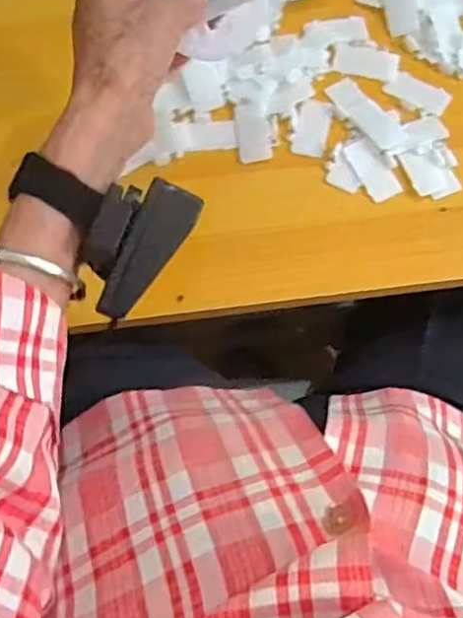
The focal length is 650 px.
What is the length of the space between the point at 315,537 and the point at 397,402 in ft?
0.411

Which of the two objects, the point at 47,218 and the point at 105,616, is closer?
the point at 105,616

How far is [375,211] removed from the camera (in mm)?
448

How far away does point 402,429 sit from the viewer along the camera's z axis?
330 mm

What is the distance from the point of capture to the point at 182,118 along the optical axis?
46.8cm

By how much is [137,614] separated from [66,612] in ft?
0.112

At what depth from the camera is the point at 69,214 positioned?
30.5 cm

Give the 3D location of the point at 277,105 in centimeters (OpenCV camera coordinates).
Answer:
(3.3, -14.7, 46.8)

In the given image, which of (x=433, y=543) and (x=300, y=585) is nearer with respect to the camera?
(x=300, y=585)

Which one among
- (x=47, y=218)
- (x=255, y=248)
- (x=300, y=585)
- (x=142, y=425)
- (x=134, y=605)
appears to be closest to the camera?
(x=300, y=585)

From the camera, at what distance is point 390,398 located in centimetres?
38.1

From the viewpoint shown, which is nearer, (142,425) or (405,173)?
(142,425)

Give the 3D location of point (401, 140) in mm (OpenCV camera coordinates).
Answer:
(120, -119, 454)

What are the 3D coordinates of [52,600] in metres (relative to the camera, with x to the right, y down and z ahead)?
(-0.077, 0.125, 0.280)

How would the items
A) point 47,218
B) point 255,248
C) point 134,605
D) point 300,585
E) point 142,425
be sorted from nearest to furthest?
point 300,585 < point 134,605 < point 47,218 < point 142,425 < point 255,248

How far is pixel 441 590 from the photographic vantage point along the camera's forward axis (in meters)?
0.245

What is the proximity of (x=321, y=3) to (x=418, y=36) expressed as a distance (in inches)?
3.18

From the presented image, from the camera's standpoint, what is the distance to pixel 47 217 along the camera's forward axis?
297 millimetres

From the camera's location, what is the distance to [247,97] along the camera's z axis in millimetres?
469

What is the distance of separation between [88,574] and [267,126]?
318 mm

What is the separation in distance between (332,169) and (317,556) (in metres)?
0.289

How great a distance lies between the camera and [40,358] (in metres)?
0.295

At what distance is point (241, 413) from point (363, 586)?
0.429 ft
